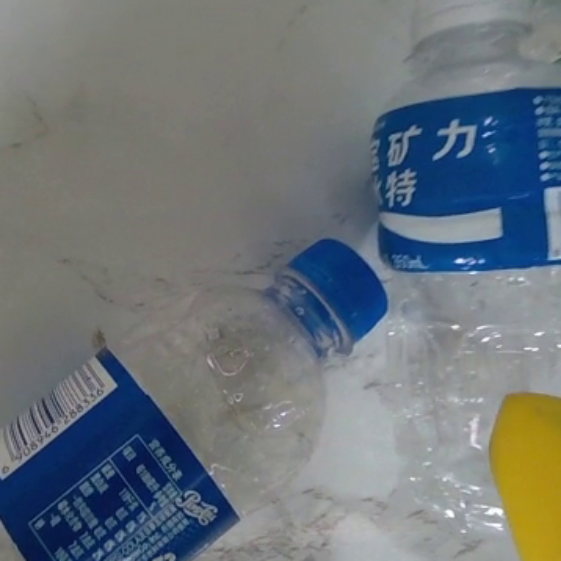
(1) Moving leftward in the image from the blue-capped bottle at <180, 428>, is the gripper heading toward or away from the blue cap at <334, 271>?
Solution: Away from.
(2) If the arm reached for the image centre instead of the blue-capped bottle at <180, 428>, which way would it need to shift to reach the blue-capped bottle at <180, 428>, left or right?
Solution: Left.
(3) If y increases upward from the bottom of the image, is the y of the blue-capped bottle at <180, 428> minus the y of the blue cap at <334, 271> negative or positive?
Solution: Negative.
